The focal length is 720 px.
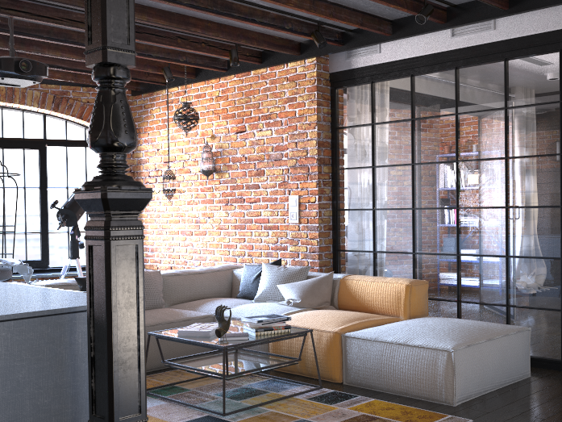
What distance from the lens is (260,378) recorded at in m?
5.04

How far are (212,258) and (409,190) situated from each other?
2475 millimetres

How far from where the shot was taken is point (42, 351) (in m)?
2.57

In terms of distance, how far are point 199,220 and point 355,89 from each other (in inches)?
92.4

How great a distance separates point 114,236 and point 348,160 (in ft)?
14.1

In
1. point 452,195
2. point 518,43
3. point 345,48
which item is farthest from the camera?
point 345,48

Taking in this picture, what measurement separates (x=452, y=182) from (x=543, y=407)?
210 cm

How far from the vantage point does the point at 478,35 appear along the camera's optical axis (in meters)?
5.51

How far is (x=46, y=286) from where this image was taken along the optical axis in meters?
5.57

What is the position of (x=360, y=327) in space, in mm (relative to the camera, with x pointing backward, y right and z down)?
(-5027, 560, 828)

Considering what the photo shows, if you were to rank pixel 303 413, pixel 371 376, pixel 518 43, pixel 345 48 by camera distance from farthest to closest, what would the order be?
pixel 345 48, pixel 518 43, pixel 371 376, pixel 303 413

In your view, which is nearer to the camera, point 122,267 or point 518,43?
point 122,267

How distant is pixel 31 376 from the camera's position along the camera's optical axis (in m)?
2.54

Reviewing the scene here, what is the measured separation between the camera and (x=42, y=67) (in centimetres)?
540

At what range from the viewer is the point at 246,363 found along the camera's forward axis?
183 inches

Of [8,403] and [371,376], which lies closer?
[8,403]

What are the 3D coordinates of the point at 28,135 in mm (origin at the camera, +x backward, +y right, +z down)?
(-43846, -15189, -4556)

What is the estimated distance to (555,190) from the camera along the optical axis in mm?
5110

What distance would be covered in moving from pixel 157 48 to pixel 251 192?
5.34 ft

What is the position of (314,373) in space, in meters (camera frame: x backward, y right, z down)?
(-4.98, 0.23, 1.14)

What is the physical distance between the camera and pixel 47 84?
8.14 metres

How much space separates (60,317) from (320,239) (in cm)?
406

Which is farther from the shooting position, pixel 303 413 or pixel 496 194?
pixel 496 194
